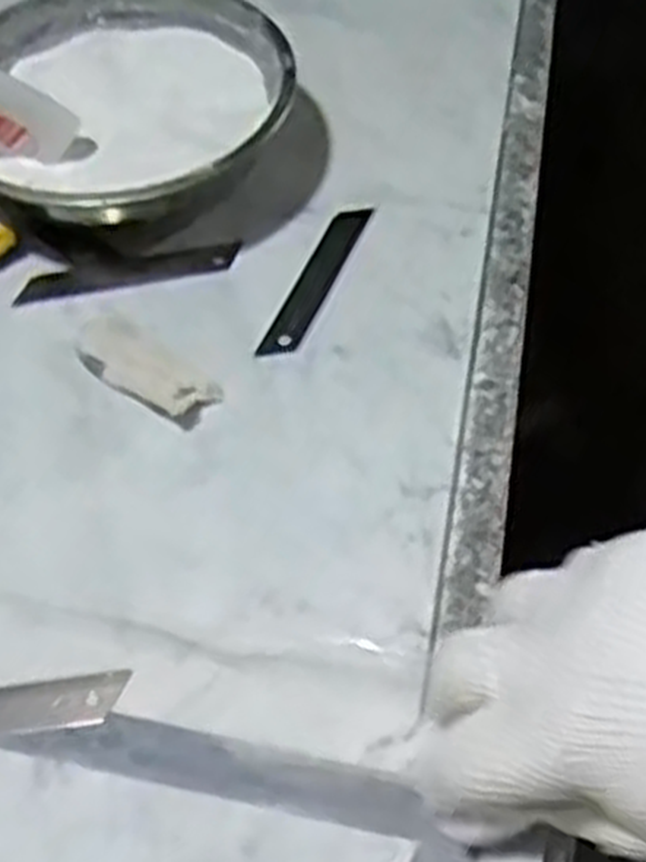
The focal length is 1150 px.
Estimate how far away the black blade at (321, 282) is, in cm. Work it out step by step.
Edge pixels: (358, 209), (273, 354)
True size: about 7.8 cm
Size in pixels = sqrt((358 - 273)^2 + (354 - 209)^2) = 168 px
Distance from the camera = focal length * true size / size in pixels = 1150 * 7.8 / 168 = 53.4 cm
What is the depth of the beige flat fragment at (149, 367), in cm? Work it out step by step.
Edge pixels: (85, 324), (202, 408)
True size: about 6.1 cm
Size in pixels = sqrt((202 - 85)^2 + (408 - 324)^2) = 144 px
Distance from the camera = focal length * true size / size in pixels = 1150 * 6.1 / 144 = 48.7 cm
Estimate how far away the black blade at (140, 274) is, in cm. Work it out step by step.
Edge pixels: (22, 287), (239, 250)
True size: about 10.2 cm
Size in pixels = sqrt((239 - 22)^2 + (287 - 250)^2) = 220 px
Distance from the camera = focal length * true size / size in pixels = 1150 * 10.2 / 220 = 53.3 cm
